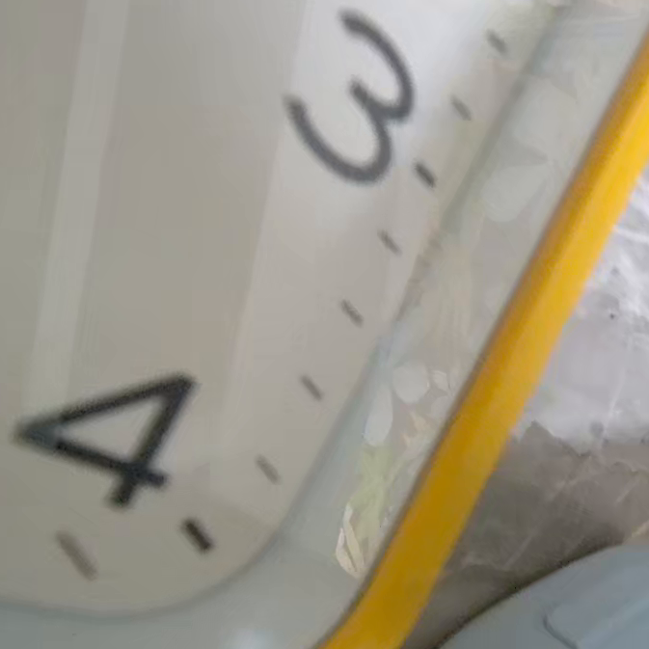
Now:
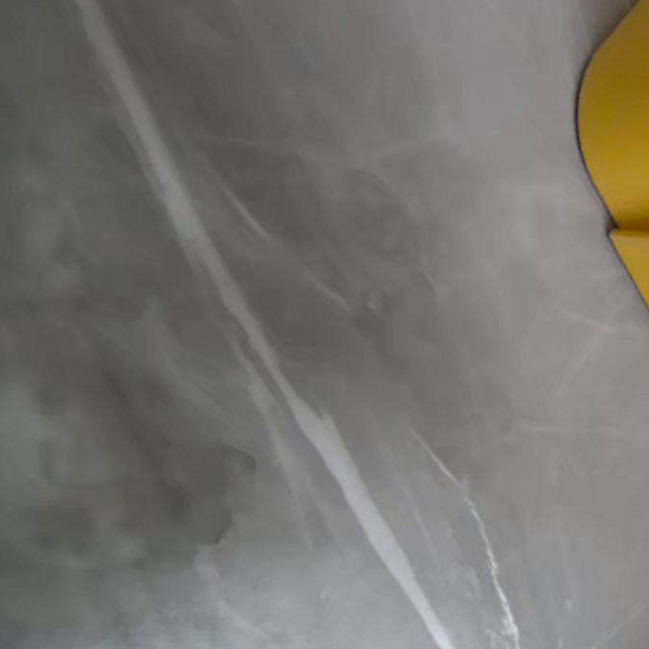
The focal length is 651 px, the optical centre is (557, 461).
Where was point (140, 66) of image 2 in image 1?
out of view
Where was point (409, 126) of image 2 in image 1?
out of view
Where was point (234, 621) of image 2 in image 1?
out of view
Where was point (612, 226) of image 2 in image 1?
out of view
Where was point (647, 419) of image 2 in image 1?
out of view
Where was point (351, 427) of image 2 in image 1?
out of view
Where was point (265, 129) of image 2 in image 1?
out of view
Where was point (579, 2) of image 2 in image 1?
out of view
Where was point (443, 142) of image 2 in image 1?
out of view
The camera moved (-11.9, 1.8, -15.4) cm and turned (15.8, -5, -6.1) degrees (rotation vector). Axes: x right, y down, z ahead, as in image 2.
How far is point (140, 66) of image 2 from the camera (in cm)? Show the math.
Match in image 1: out of view, so can't triangulate
Depth ≈ 9.7 cm
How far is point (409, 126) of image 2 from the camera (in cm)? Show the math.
Match in image 1: out of view, so can't triangulate
Depth ≈ 12.5 cm
